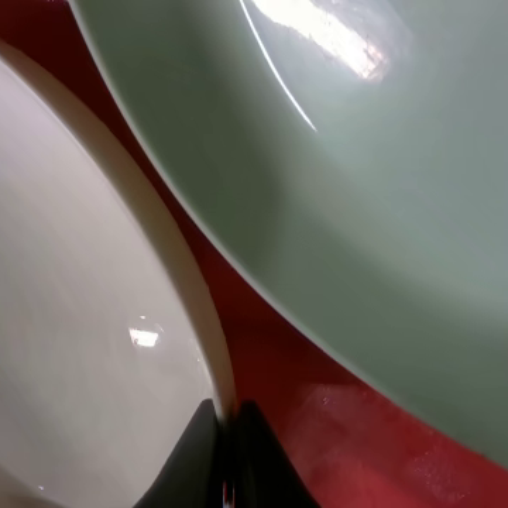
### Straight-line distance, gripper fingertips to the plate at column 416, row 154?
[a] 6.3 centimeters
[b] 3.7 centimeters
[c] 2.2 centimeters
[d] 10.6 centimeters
[a]

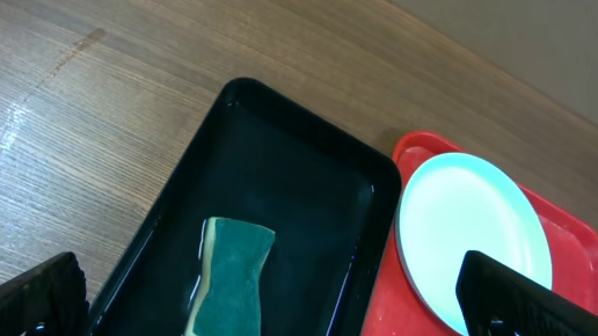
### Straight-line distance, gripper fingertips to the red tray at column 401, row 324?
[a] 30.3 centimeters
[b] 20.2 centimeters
[a]

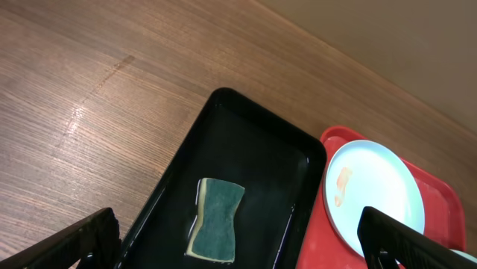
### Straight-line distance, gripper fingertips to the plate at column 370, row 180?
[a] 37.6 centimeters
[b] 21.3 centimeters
[a]

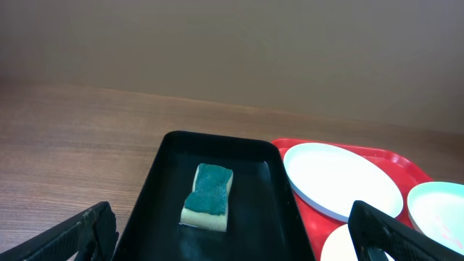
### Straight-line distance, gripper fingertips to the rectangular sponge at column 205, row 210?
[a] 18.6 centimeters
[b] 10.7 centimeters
[a]

